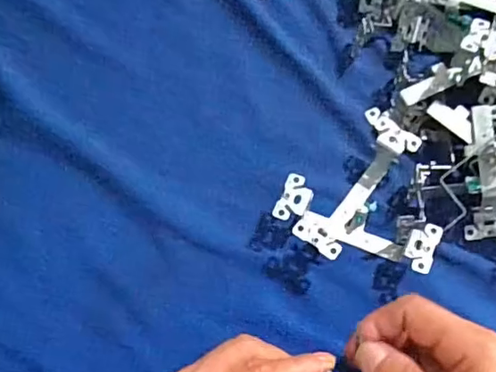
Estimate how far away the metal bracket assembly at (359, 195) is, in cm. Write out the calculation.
Edges: (291, 229), (442, 229)
Real size ≈ 10.2 cm
Size in the image = 442 - 291 = 151 px
Focal length ≈ 550 px
Depth = focal length * real size / size in the image = 550 * 10.2 / 151 = 37.2 cm
